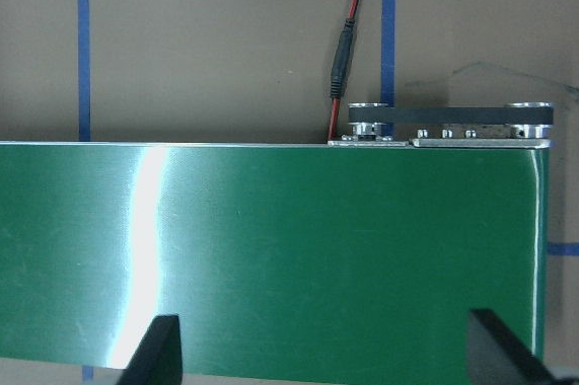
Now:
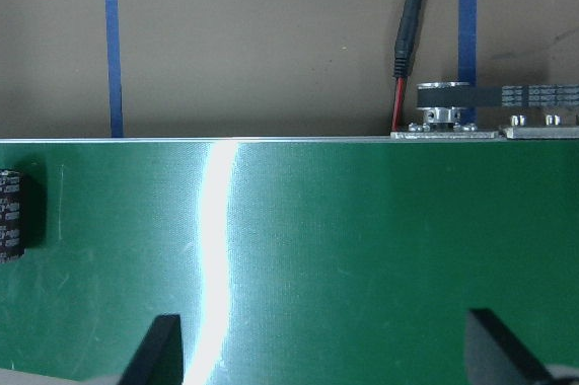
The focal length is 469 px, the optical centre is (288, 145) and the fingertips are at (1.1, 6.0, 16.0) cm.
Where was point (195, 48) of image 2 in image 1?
[160, 65]
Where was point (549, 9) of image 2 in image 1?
[448, 49]
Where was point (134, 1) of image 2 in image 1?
[105, 22]
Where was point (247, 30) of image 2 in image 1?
[208, 53]
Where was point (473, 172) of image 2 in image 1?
[389, 172]
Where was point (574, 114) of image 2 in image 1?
[463, 130]
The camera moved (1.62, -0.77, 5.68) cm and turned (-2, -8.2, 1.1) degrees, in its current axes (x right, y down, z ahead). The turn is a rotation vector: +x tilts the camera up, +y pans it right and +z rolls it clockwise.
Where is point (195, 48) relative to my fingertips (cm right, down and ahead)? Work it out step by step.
In image 1: (160, 65)
Lens distortion: small
Without the rotation = (160, 65) rotated by (2, 8.2, -1.1) degrees = (228, 52)
Parallax in x = 228 - 195 = 33 px
Pixels from centre = 228 - 288 = -60 px
Depth = (focal length · move right - pixels from centre · move ahead) / parallax = (469 · 1.62 - (-60) · 5.68) / 33 = (759.78 - (-340.8)) / 33 = 1100.58 / 33 = 33.4 cm
Right of the camera = (x - centre x) · depth / focal length = (195 - 288) · 33.4 / 469 = -6.6 cm
Down from the camera = (y - centre y) · depth / focal length = (48 - 145) · 33.4 / 469 = -6.9 cm
From the fingertips = (right, down, depth) - fingertips = (-6.6, -6.9, 33.4) - (1.1, 6.0, 16.0) = (-7.7, -12.9, 17.4) cm
If I closed now, would that point be between the fingertips? no
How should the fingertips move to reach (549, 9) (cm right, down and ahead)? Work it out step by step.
In image 1: (448, 49)
Lens distortion: small
Without the rotation = (448, 49) rotated by (2, 8.2, -1.1) degrees = (527, 21)
Parallax in x = 527 - 549 = -22 px
Pixels from centre = 527 - 288 = 239 px
Depth = (focal length · move right - pixels from centre · move ahead) / parallax = (469 · 1.62 - 239 · 5.68) / (-22) = (759.78 - 1357.52) / (-22) = -597.74 / (-22) = 27.2 cm
Right of the camera = (x - centre x) · depth / focal length = (549 - 288) · 27.2 / 469 = 15.1 cm
Down from the camera = (y - centre y) · depth / focal length = (9 - 145) · 27.2 / 469 = -7.9 cm
From the fingertips = (right, down, depth) - fingertips = (15.1, -7.9, 27.2) - (1.1, 6.0, 16.0) = (14.0, -13.9, 11.2) cm
If I closed now, would that point be between the fingertips? no
